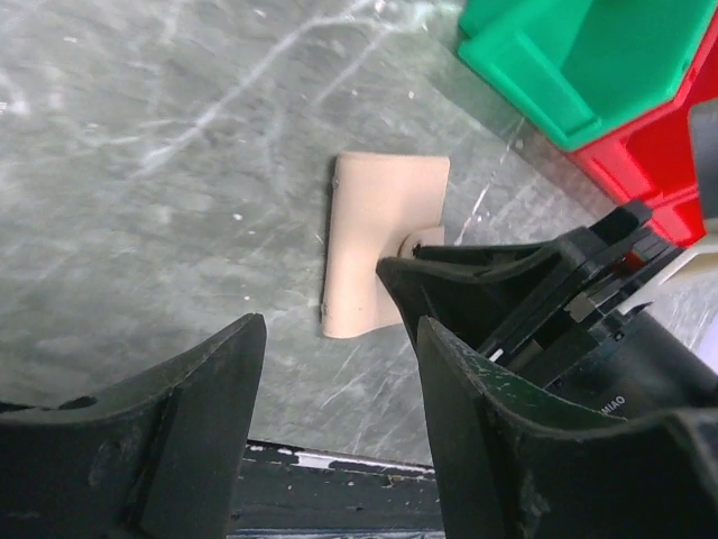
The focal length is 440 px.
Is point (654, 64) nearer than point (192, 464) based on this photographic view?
No

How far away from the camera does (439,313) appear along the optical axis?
0.699ft

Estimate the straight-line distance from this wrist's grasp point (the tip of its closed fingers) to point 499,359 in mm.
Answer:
63

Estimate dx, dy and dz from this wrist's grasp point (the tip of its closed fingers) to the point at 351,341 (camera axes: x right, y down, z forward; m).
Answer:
(-0.005, 0.026, 0.137)

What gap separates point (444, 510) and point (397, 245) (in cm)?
16.9

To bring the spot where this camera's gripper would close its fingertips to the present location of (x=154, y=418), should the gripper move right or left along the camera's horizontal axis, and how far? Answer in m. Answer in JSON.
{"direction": "left", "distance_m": 0.033}

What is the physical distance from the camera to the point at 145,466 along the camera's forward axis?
6.3 cm

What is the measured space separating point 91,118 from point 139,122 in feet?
0.058

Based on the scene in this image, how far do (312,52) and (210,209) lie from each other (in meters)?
0.091

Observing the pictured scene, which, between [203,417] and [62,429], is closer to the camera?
[62,429]

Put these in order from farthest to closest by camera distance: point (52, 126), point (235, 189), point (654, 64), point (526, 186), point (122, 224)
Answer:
point (526, 186) → point (654, 64) → point (235, 189) → point (122, 224) → point (52, 126)

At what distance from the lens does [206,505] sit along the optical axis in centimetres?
9.2

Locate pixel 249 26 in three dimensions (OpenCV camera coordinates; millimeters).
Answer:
(-48, -110, 195)

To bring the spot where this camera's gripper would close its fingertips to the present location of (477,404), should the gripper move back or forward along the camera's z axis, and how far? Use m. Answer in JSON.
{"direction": "back", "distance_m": 0.066}

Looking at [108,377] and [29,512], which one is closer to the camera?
[29,512]

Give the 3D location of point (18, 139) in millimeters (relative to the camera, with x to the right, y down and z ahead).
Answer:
(-129, -50, 165)

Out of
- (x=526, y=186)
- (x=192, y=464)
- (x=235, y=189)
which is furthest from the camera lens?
(x=526, y=186)

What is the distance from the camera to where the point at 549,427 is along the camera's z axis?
0.200ft

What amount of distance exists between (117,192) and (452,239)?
20.7 centimetres

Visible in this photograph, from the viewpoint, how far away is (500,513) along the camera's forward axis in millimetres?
72

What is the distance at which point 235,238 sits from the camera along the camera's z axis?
22.2cm

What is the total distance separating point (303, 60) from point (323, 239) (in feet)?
0.305

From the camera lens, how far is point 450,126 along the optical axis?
274 millimetres

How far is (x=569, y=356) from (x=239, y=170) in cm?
16.4

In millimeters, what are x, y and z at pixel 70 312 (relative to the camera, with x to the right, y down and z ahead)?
(-127, 18, 192)

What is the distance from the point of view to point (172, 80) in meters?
0.185

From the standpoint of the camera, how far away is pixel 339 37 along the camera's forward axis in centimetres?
21.8
